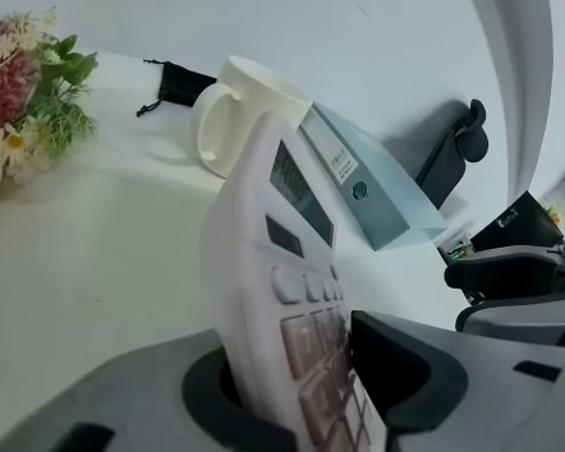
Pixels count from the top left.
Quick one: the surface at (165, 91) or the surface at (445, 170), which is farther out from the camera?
It's the surface at (445, 170).
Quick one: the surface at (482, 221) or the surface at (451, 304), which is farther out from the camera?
It's the surface at (482, 221).
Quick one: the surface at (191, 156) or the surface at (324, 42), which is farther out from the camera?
It's the surface at (324, 42).
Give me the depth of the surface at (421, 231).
About 22.6 centimeters from the camera.
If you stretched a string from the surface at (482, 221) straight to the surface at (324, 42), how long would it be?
About 272.0 centimeters.
